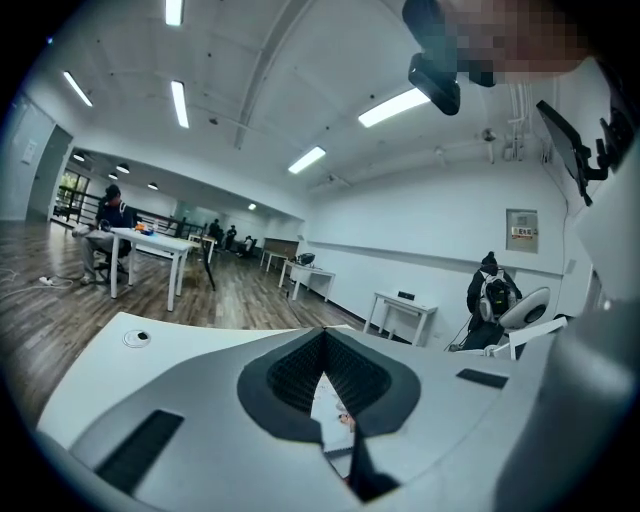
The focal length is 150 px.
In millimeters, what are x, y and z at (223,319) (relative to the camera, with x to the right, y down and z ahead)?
(-1173, 782, 1526)

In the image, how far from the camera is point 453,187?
1.830m

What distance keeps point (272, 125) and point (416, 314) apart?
4143 mm

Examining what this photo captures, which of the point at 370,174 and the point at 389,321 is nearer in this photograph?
the point at 389,321

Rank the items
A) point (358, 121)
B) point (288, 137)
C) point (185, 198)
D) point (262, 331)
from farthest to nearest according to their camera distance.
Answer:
point (185, 198)
point (288, 137)
point (358, 121)
point (262, 331)

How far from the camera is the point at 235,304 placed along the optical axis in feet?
6.640

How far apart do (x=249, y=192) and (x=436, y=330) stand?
5050 millimetres

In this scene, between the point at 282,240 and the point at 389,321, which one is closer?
the point at 389,321

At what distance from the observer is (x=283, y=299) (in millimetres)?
2936

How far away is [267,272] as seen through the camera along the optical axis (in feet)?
16.700

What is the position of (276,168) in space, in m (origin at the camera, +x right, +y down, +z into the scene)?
(-1.373, -2.559, 4.079)

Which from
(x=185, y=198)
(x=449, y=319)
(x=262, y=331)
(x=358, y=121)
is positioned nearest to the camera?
(x=262, y=331)

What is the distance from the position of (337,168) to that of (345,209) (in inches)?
41.52

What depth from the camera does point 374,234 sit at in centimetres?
292.3

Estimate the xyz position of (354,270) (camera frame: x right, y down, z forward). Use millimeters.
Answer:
(691, 361, 3203)

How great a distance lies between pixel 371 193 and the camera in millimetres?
3156

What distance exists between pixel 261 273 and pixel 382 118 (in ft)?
15.701

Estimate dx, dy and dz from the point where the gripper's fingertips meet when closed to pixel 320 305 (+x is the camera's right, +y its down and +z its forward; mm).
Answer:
(-49, 1072, 3073)

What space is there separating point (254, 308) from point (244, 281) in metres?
1.394

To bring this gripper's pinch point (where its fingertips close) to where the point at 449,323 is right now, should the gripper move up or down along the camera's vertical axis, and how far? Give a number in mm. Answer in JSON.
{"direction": "down", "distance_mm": 924}

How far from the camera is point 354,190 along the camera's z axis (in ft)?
11.790

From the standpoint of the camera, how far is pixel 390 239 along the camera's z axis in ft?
8.611

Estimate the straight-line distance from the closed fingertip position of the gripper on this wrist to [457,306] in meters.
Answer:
2.476

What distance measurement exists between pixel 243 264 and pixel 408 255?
5225 millimetres

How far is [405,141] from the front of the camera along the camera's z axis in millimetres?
2077

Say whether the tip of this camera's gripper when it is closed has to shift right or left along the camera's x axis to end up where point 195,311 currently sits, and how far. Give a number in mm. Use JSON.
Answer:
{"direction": "left", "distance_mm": 1510}
